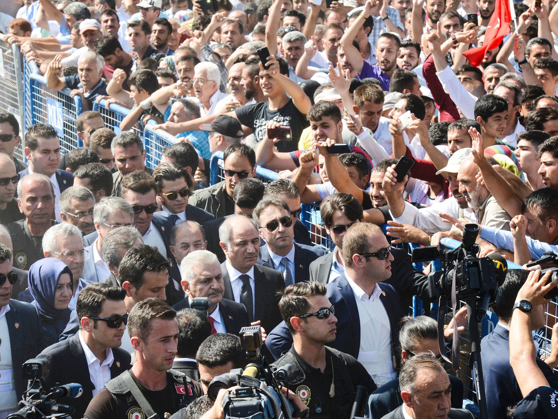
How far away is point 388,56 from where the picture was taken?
765 inches

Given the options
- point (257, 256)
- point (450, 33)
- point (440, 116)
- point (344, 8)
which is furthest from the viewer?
point (344, 8)

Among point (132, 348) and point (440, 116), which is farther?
point (440, 116)

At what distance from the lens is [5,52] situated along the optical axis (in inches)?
964

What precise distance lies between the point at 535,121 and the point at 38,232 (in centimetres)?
462

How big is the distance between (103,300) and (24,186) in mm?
4676

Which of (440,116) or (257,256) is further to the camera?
(440,116)

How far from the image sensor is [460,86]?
16078 millimetres

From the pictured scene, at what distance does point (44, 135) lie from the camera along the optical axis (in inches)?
661

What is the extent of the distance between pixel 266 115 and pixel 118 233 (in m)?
4.31

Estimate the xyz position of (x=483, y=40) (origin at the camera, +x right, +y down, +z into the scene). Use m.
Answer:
(2.49, -2.06, 18.69)

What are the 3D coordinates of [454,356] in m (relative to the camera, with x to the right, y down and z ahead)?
(0.86, 0.72, 7.49)

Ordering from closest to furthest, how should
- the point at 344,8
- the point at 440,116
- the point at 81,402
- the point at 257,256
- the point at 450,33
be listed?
1. the point at 81,402
2. the point at 257,256
3. the point at 440,116
4. the point at 450,33
5. the point at 344,8

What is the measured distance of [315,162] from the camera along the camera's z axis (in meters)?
13.2

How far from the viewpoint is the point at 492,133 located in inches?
550

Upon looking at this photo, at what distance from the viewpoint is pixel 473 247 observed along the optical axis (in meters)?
7.93

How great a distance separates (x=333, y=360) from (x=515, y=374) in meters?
1.70

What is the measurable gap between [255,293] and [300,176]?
5.81ft

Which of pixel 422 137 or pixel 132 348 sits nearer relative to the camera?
pixel 132 348

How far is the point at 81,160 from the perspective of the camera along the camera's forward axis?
54.1 ft

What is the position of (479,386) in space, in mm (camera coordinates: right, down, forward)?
(929, 819, 7113)

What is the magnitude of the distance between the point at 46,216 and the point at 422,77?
6.96 meters

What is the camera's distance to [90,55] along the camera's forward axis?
66.9ft
